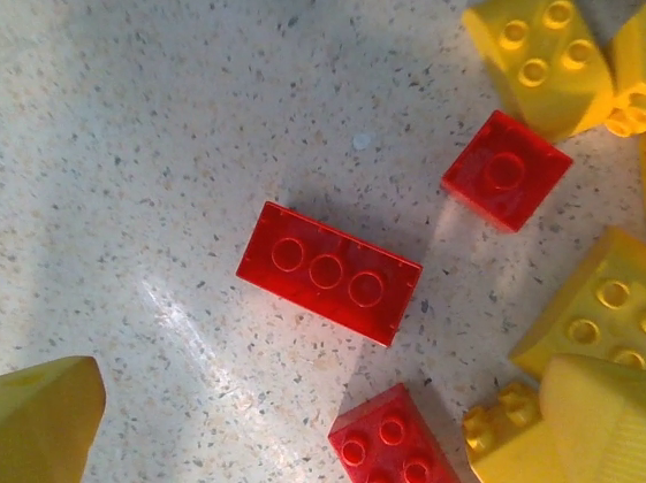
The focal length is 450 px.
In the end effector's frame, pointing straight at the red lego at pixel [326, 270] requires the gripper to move down.
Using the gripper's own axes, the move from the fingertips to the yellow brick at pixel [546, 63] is 8.0 centimetres right, 4.9 centimetres up and 9.6 centimetres forward.
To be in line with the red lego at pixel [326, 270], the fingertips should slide 0.3 centimetres right.
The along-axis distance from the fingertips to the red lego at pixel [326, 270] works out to 7.3 centimetres.
